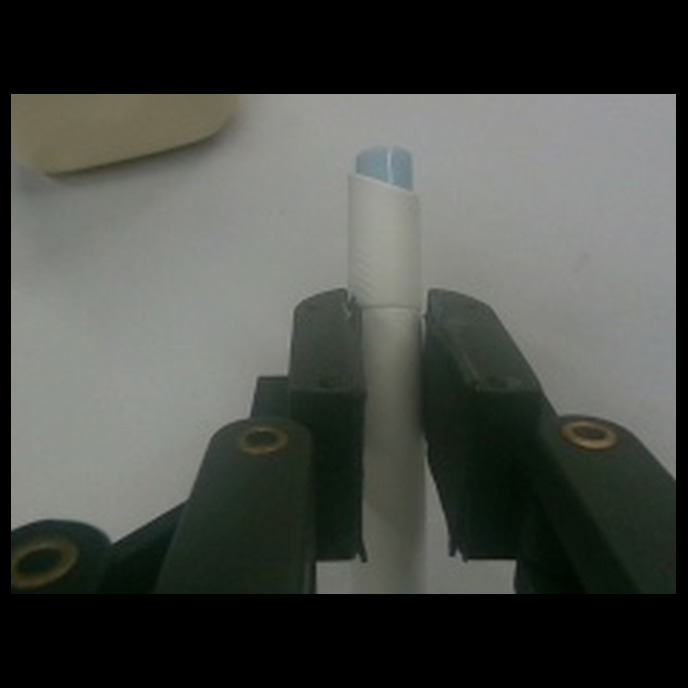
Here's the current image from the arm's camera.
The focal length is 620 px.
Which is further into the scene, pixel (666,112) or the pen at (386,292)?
Pixel (666,112).
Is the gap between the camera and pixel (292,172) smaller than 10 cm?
No.
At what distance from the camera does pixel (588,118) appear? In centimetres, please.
20.8 cm.
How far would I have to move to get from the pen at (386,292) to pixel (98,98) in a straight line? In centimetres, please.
12.7 cm.
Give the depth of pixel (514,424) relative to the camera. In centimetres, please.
7.8 cm.
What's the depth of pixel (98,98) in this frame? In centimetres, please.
17.8 cm.
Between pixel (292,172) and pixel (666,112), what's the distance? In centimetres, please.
12.7 cm.
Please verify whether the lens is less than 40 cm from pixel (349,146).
Yes.
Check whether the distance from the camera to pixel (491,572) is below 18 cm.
Yes.
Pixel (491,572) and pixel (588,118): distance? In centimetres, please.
15.4 cm.
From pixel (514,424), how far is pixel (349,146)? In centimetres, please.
15.1 cm.
